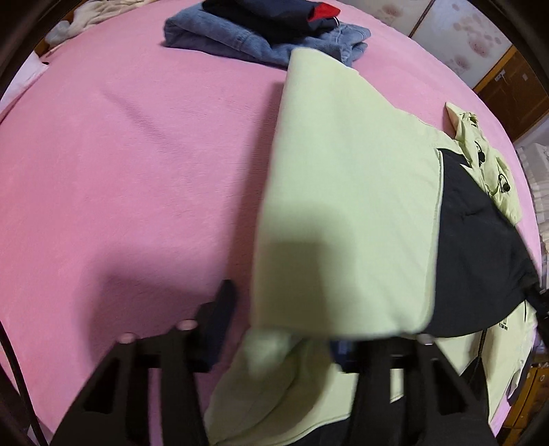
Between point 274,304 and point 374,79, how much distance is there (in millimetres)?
338

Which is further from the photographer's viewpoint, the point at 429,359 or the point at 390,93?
the point at 390,93

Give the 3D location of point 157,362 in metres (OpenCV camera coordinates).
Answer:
(-0.045, 0.050, 0.062)

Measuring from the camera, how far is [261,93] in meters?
0.174

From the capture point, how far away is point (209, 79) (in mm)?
167

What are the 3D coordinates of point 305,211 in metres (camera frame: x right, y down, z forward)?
(0.016, -0.011, 0.110)

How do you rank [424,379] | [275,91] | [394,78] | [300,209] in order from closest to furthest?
[424,379] → [300,209] → [275,91] → [394,78]

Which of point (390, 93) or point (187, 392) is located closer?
point (187, 392)

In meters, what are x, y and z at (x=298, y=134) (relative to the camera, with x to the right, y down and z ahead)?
(0.015, -0.061, 0.122)

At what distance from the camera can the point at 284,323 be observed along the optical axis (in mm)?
97

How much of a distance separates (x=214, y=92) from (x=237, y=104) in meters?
0.030

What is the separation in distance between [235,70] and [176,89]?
0.066 meters

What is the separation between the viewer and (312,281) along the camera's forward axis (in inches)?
4.00

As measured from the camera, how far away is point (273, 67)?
19.2cm

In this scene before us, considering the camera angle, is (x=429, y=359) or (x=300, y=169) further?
(x=300, y=169)

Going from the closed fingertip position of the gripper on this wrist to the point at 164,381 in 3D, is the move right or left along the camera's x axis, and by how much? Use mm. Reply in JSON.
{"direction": "left", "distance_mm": 34}

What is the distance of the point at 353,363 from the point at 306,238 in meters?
0.064

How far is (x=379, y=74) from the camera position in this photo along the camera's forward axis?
0.806ft

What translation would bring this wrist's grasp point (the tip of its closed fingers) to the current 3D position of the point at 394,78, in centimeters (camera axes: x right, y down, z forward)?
(21.8, -31.5, 12.8)

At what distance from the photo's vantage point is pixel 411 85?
26.8 cm

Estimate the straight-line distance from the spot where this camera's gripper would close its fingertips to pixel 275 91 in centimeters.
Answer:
18.2

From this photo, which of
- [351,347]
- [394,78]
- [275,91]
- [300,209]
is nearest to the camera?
[351,347]

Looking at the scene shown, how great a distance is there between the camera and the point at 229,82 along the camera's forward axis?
170mm

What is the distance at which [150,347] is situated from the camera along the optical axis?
6.2 centimetres

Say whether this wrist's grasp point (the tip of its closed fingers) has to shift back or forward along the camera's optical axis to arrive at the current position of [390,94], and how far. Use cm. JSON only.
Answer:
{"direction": "forward", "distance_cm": 9.4}

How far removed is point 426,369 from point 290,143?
5.21 inches

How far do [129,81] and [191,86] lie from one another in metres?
0.091
